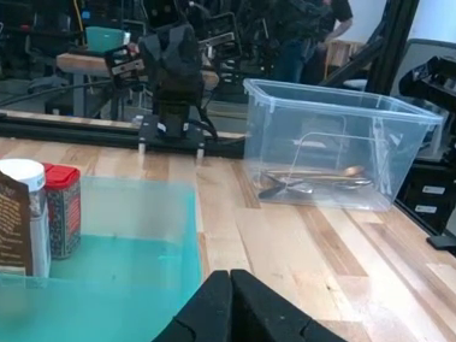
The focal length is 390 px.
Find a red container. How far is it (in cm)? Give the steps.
Pixel: (64, 176)
Endpoints: (61, 165), (66, 257)
Span in the image = √((66 - 61)² + (257 - 165)²) = 92 px
Actual span ≈ 9.2 cm
Depth = focal length × actual span / span in the image = 390 × 9.2 / 92 = 39.0 cm
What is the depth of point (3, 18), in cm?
422.0
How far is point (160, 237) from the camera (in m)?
0.449
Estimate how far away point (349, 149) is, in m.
0.539
